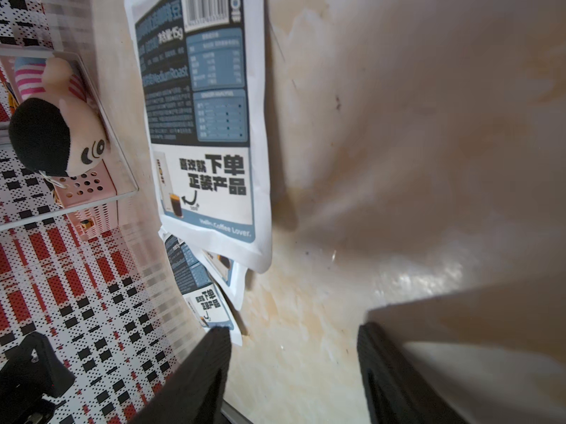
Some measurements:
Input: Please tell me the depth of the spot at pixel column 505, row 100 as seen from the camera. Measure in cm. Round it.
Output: 5
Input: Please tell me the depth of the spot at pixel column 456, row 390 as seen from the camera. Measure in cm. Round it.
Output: 8
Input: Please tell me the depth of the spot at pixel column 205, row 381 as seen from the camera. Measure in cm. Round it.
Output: 8
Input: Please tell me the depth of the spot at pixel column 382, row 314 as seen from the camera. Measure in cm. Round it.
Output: 9
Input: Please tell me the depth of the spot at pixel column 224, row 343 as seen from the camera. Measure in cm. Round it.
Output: 10
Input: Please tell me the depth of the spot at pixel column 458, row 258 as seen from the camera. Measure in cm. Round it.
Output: 7
